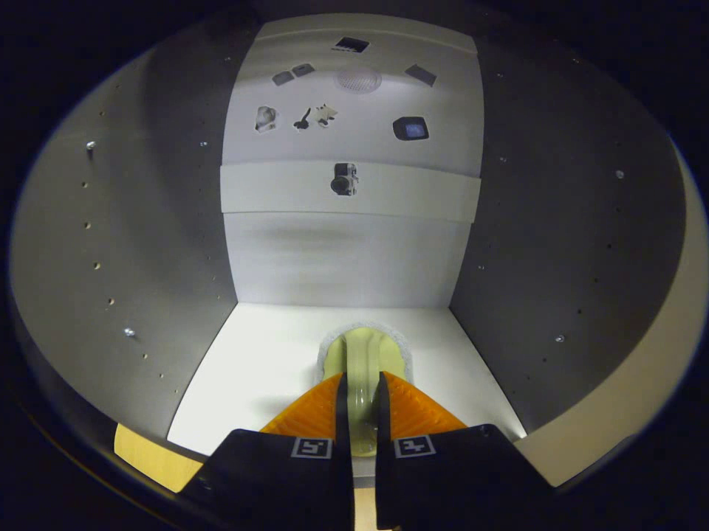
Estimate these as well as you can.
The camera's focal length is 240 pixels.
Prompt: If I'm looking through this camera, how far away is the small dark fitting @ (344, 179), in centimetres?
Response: 27.6

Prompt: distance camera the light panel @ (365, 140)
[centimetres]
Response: 25.8

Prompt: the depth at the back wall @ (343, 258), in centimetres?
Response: 32.4

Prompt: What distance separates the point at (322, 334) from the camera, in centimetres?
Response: 28.9

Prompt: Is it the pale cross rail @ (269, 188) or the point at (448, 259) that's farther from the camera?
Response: point at (448, 259)

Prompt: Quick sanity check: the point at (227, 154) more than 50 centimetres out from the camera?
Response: no

